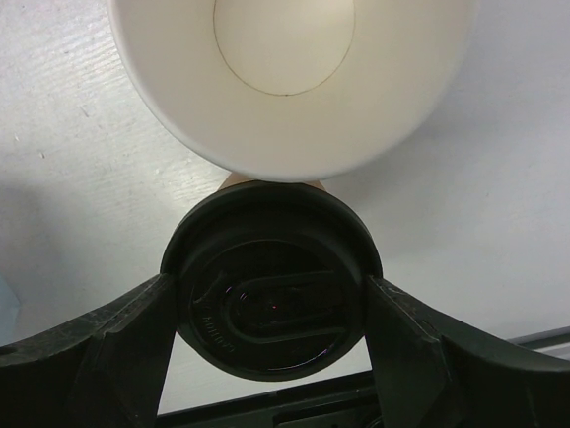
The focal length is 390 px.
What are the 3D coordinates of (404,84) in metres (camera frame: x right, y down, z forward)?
(0.034, -0.037, 0.110)

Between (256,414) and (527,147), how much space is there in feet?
0.894

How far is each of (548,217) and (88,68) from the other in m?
0.284

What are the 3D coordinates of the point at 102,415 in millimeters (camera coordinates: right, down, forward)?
(-39, 43, 81)

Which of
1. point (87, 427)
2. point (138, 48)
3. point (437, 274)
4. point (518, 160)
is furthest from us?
point (437, 274)

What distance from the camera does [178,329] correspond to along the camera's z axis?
0.482ft

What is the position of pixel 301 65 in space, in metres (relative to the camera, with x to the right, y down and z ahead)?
(0.007, -0.068, 0.177)

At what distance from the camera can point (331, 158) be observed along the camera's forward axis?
4.21 inches

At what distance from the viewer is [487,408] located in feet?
0.207

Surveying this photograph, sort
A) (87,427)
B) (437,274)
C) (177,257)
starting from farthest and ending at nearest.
(437,274)
(177,257)
(87,427)

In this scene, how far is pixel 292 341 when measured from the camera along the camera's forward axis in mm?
149

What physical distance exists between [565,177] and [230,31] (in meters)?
0.209

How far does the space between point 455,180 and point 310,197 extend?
0.131m

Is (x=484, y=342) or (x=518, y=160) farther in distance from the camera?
(x=518, y=160)

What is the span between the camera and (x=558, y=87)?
21.3 cm

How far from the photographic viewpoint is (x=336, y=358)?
153 millimetres

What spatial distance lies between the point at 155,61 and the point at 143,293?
6.7 cm

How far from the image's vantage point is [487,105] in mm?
216

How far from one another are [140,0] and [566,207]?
259mm

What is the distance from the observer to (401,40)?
11.9cm

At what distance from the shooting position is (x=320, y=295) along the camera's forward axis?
143 millimetres

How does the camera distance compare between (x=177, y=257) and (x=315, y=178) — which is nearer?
(x=315, y=178)
